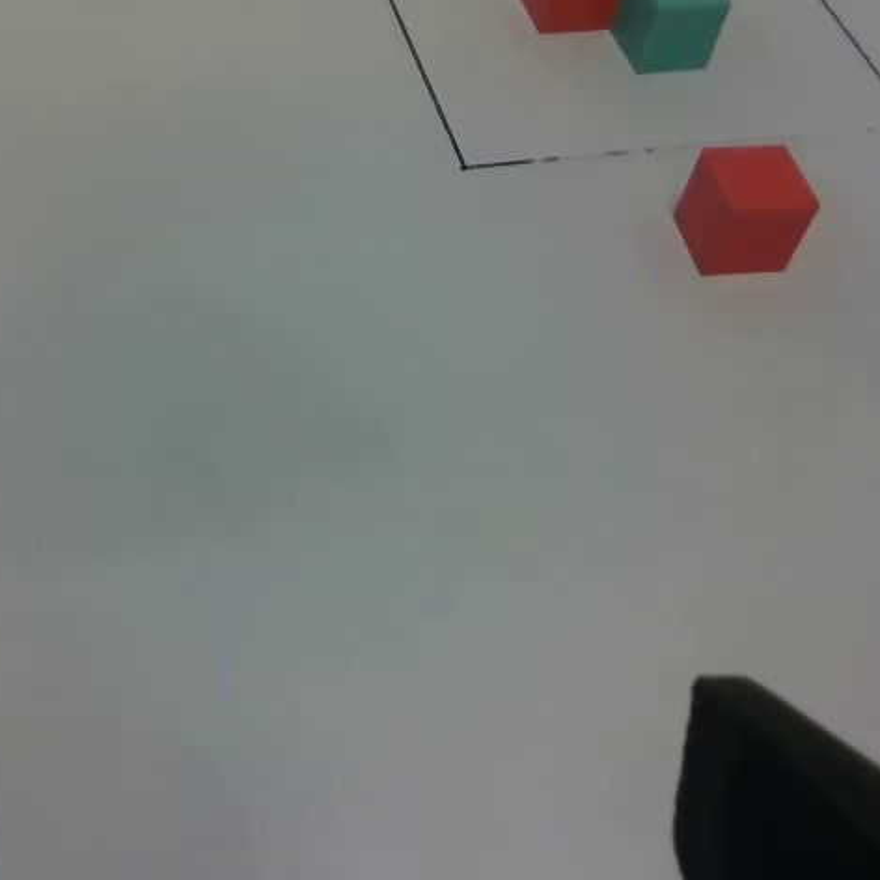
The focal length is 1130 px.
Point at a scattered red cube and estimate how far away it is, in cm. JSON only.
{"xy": [746, 209], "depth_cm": 47.5}
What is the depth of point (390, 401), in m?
0.452
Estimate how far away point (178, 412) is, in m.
0.445
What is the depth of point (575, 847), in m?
0.351
